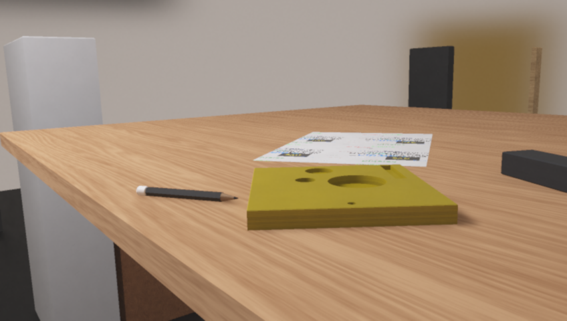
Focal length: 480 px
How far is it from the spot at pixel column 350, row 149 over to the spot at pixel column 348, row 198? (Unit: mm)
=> 325
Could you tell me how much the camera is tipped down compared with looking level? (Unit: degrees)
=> 10
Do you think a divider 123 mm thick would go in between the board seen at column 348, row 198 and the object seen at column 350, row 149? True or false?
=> False
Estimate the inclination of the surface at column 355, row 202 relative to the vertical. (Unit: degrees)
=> 87
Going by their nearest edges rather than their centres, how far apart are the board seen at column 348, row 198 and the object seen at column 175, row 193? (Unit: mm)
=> 11
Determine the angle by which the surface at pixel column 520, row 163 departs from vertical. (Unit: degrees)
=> 0
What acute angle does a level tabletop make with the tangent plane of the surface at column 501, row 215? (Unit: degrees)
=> 0
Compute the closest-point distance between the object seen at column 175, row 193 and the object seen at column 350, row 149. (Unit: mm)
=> 187
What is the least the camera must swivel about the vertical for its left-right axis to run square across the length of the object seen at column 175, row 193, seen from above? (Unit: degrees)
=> 69
